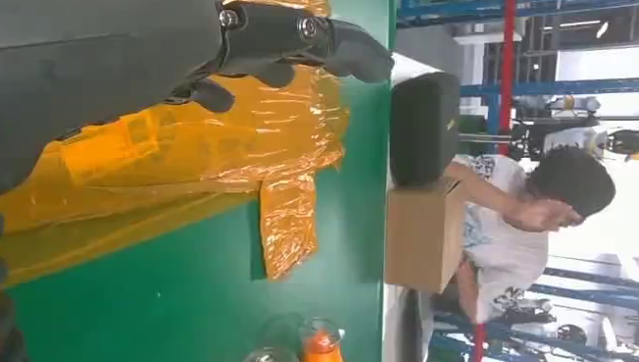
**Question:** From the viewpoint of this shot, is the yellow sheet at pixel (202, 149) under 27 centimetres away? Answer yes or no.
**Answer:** no

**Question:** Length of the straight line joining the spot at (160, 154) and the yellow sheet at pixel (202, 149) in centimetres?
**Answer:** 5.2 centimetres

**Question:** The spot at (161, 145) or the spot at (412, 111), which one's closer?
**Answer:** the spot at (161, 145)

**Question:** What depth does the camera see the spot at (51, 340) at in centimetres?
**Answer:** 27.1 centimetres

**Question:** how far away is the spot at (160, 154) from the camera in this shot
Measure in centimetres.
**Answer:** 33.4 centimetres

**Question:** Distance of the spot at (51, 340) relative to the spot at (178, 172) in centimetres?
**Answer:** 15.6 centimetres

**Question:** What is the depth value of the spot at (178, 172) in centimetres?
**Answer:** 35.5 centimetres

